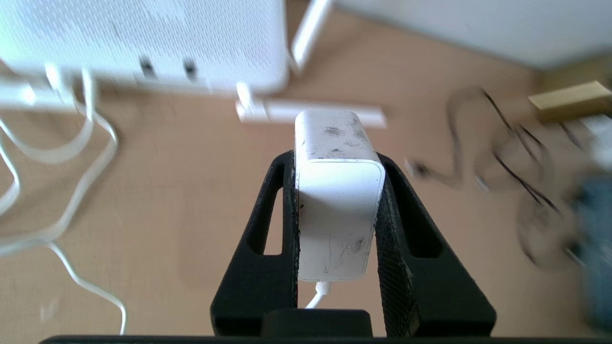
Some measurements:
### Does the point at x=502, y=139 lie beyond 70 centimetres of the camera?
no

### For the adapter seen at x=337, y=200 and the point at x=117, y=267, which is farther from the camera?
Probably the point at x=117, y=267.

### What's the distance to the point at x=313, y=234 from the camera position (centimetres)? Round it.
Roughly 11 centimetres from the viewpoint.

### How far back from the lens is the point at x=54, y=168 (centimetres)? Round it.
That's 24 centimetres.

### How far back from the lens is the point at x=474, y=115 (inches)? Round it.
Roughly 19 inches from the viewpoint.

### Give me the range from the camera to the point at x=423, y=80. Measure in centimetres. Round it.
42 centimetres, roughly.

